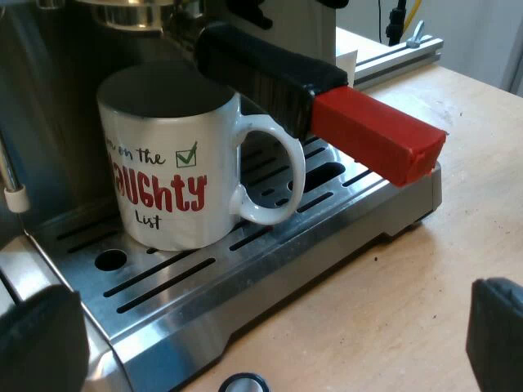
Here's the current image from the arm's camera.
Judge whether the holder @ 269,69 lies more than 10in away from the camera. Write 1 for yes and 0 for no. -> 0
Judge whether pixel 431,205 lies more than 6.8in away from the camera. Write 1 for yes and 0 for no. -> 1
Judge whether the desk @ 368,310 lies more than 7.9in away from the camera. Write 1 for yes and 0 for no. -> 1
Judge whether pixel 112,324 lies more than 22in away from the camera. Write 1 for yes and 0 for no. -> 0
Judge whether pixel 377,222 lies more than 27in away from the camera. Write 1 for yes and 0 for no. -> 0
